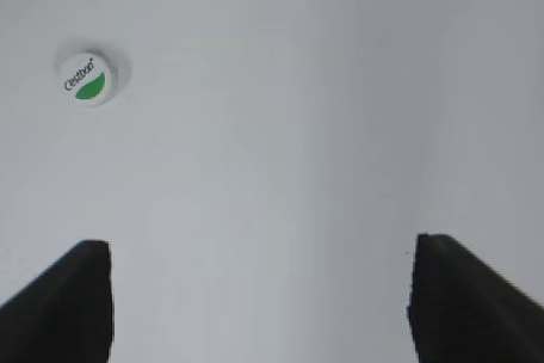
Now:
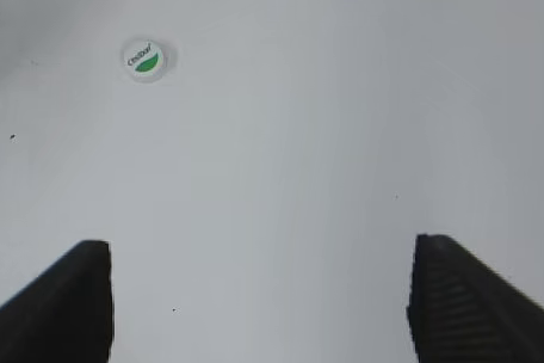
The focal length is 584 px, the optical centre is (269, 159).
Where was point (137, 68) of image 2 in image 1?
[78, 94]
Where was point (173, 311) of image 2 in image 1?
out of view
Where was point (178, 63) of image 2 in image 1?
[132, 79]
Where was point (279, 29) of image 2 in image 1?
[265, 28]
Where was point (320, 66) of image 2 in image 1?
[318, 82]
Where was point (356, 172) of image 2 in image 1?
[359, 222]
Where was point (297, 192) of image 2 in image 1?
[287, 248]
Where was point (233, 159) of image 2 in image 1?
[208, 207]
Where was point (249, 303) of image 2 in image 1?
out of view
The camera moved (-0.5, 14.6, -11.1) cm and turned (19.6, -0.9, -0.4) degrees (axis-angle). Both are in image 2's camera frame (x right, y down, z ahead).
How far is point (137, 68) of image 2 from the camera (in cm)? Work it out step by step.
Same point in image 1: (78, 94)
Lens distortion: small
With the camera's turn undone = (78, 94) rotated by (-19.6, 0.9, 0.4) degrees = (84, 295)
Parallax in y = 295 - 68 = 227 px
Pixels from centre = 295 - 159 = 136 px
Depth = (focal length * move down - pixels from centre * move ahead) / parallax = (584 * 14.6 - 136 * (-11.1)) / 227 = (8526.4 - (-1509.6)) / 227 = 10036 / 227 = 44.2 cm
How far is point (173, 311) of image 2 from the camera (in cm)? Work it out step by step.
Same point in image 1: out of view, so can't triangulate
Depth ~ 40.5 cm
